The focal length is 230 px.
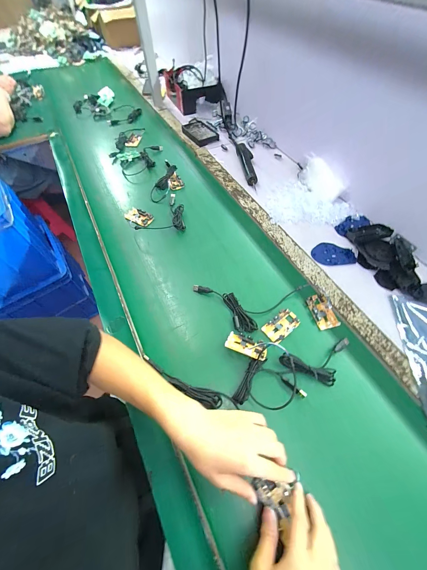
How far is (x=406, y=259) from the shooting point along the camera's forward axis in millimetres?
570

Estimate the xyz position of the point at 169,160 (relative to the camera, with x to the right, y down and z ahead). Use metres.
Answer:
(-0.162, -0.460, 0.834)

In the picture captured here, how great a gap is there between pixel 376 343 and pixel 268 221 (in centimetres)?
40.1

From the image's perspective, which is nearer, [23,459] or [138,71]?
[23,459]

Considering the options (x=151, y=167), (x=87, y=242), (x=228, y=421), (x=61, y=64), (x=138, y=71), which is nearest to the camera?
(x=228, y=421)

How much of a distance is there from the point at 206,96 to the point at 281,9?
0.412 m

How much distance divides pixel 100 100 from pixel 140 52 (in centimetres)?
97.5

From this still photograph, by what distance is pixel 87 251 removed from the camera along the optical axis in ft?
1.927

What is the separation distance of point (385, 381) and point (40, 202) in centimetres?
201.5

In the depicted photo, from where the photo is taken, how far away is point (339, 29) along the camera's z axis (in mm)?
710

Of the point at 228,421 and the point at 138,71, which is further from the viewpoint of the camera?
the point at 138,71

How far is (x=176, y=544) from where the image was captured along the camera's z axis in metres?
0.328

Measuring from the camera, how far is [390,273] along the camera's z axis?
0.553m

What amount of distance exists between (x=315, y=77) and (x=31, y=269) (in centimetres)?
137.4

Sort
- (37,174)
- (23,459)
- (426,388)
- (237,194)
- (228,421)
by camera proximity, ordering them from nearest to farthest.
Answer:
1. (23,459)
2. (228,421)
3. (426,388)
4. (237,194)
5. (37,174)

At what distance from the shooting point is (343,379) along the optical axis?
0.424 metres

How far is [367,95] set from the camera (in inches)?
33.06

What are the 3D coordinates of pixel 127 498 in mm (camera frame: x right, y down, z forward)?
(-127, 316, 333)

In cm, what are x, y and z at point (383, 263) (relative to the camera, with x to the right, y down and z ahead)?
(41.1, -5.3, 54.5)

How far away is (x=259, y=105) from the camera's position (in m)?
1.002

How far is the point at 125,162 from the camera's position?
0.837 meters

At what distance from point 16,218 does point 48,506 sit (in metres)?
1.047

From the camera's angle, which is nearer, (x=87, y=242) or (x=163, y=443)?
(x=163, y=443)
